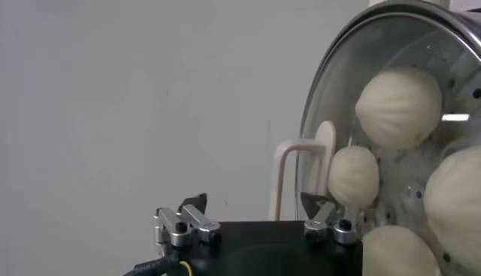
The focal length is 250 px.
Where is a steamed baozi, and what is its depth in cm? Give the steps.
Position in the image: (398, 106)
Opposite edges: (372, 78), (429, 134)
Apparent size = √((429 − 372)² + (134 − 78)²) = 80 px
Real size ≈ 6.7 cm
Depth = focal length × real size ÷ apparent size = 250 × 6.7 ÷ 80 = 20.9 cm
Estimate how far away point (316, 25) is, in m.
0.51
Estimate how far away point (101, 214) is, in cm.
51.8
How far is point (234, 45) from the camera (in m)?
0.51
